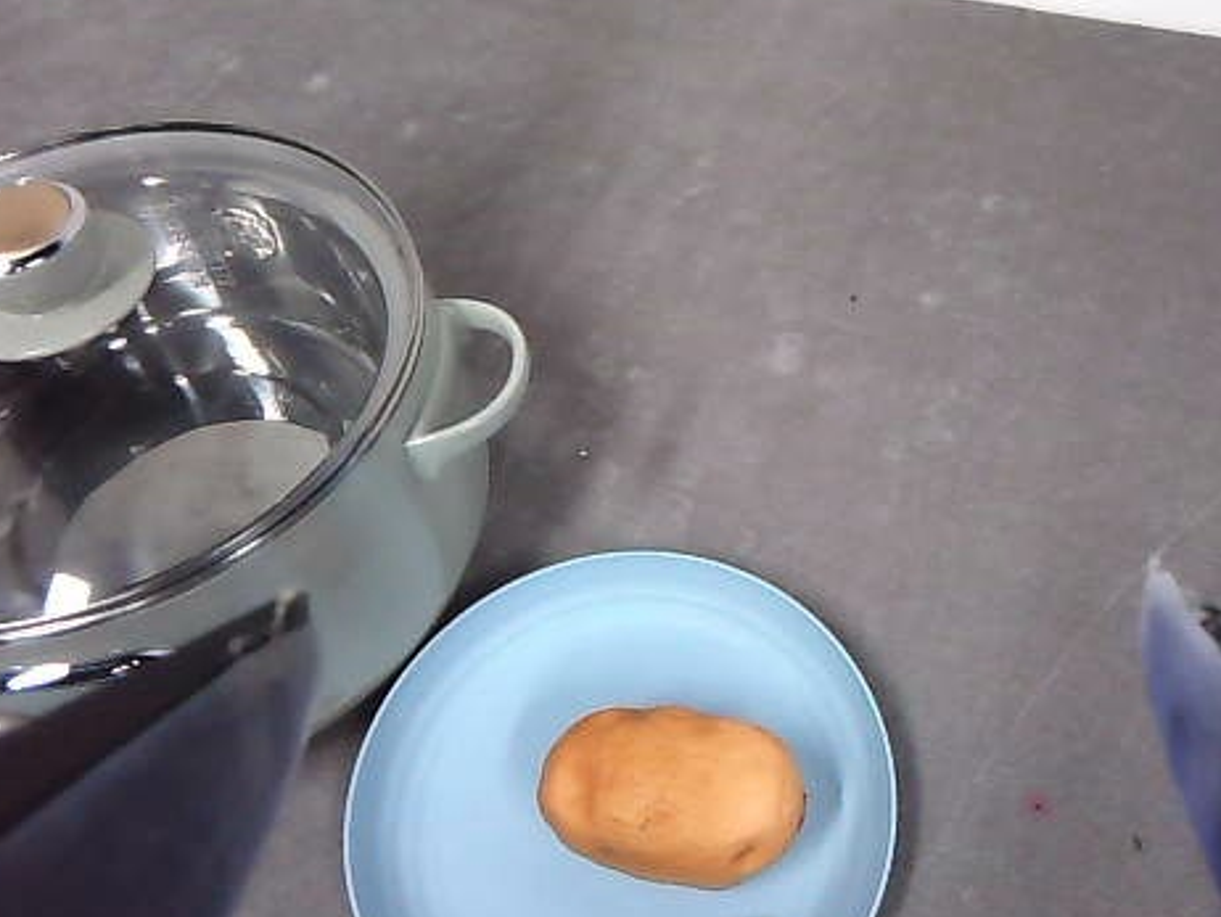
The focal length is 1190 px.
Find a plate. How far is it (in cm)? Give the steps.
Location: (469, 825)
Edge pixels: (350, 792), (897, 792)
Apparent size = 897 - 350 = 547 px
True size: about 20.1 cm
Depth = focal length * true size / apparent size = 1190 * 20.1 / 547 = 43.7 cm
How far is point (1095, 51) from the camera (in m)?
0.76
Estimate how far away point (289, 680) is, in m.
0.12
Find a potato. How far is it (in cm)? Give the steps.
Location: (672, 799)
Edge pixels: (541, 772), (805, 816)
Apparent size = sqrt((805 - 541)^2 + (816 - 772)^2) = 268 px
True size: about 9.3 cm
Depth = focal length * true size / apparent size = 1190 * 9.3 / 268 = 41.3 cm
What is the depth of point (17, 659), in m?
0.36
